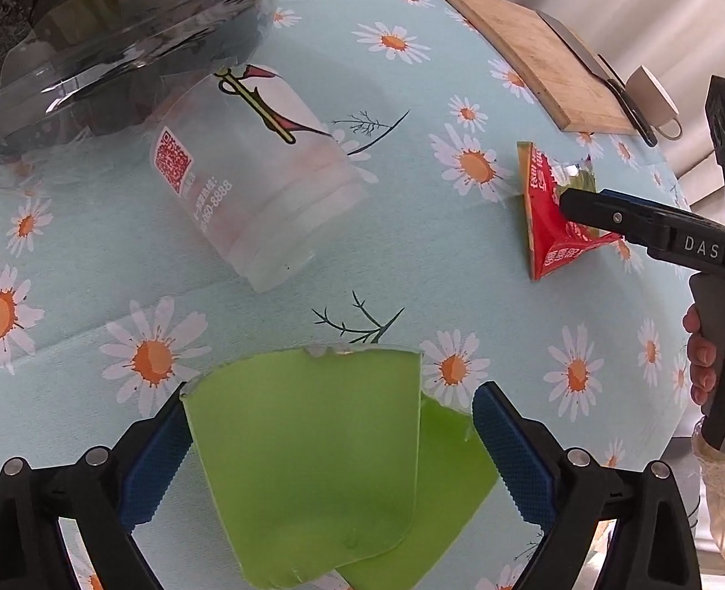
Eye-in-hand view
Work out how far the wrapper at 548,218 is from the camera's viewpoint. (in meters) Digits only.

0.19

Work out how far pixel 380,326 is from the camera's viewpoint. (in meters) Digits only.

0.16

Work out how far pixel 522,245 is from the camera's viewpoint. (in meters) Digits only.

0.20

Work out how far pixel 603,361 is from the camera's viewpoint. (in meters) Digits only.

0.20

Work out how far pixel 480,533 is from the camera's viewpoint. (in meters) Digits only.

0.15

